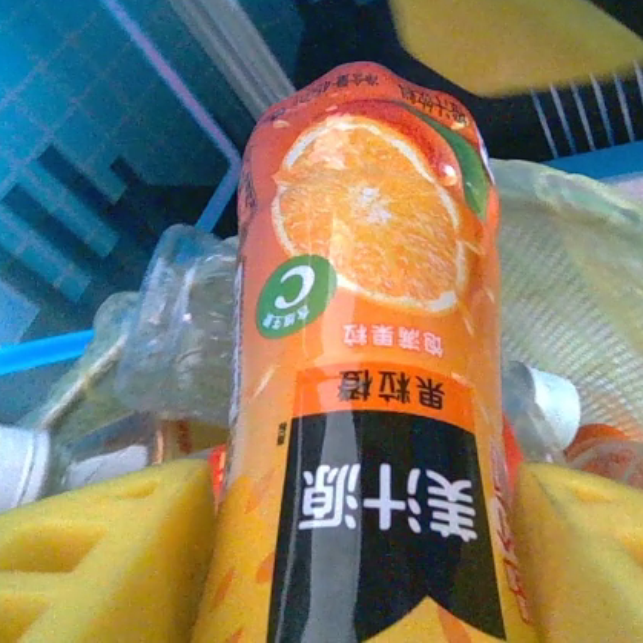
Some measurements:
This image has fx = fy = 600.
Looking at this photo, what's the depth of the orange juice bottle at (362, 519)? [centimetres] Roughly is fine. 7
